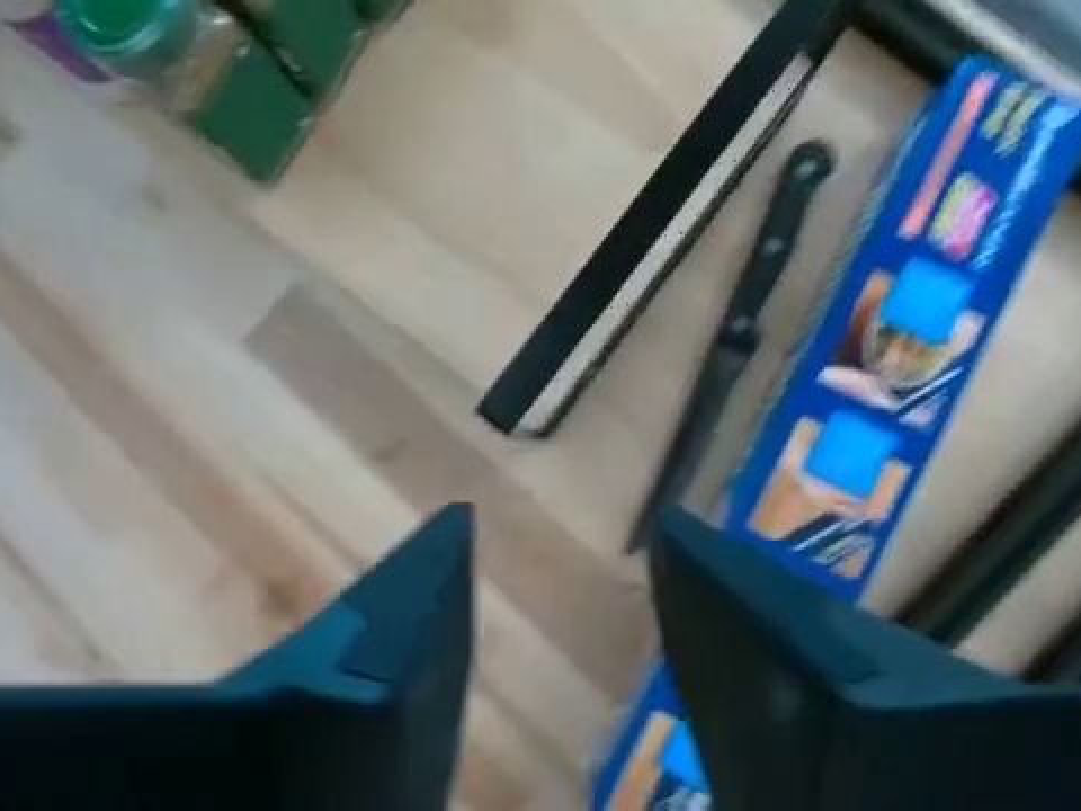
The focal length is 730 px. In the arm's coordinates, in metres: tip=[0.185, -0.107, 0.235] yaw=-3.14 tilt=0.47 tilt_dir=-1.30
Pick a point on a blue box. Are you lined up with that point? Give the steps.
Blue box: at (890, 384)
Where the gripper would land: (588, 490)
Offset right in the image ≈ 0.119 m
Offset up in the image ≈ 0.044 m
Image right, in the arm's axes = (cos(yaw), sin(yaw)) = (cos(-3.14), sin(-3.14)) = (-1.000, -0.002)
Image up, in the arm's axes = (-sin(yaw), cos(yaw)) = (0.002, -1.000)
Move = offset right × image right + offset up × image up = 0.119 × (-1.000, -0.002) + 0.044 × (0.002, -1.000) = (-0.119, -0.044) m
Target = tip + move = (0.185, -0.107) + (-0.119, -0.044) = (0.066, -0.151) m
Length of the move = √((-0.119)² + (-0.044)²) = 0.127 m
Lined up (within 0.02 m)? 0.127 ≥ 0.02, so no
